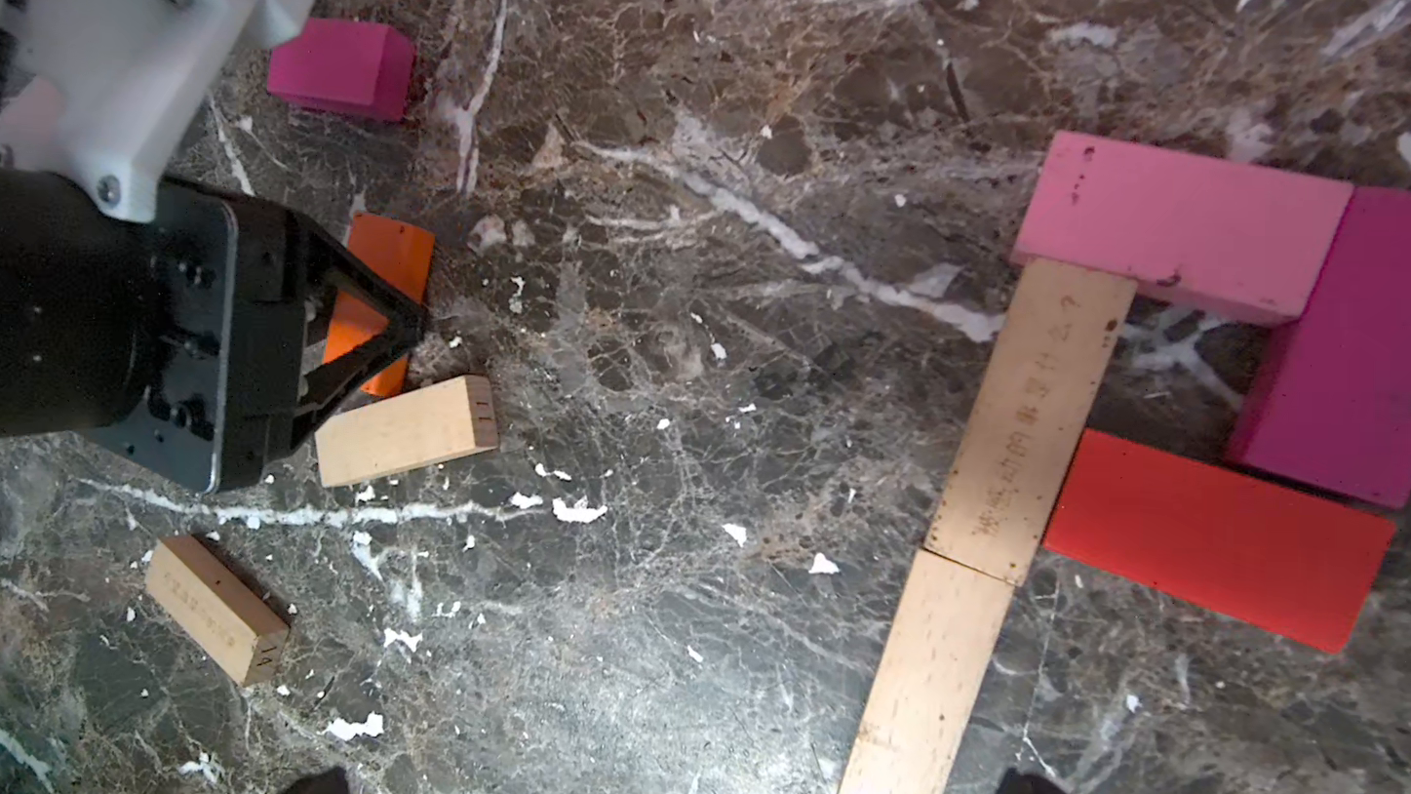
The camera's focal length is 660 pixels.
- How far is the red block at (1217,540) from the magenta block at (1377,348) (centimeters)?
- Roughly 4.9 centimeters.
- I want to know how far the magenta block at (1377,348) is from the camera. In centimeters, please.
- Roughly 14.0 centimeters.
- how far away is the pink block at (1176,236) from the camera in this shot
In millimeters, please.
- Roughly 154 millimeters.
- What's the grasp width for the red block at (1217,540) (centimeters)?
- Roughly 3.0 centimeters.
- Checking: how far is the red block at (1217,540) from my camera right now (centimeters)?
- Roughly 15.0 centimeters.
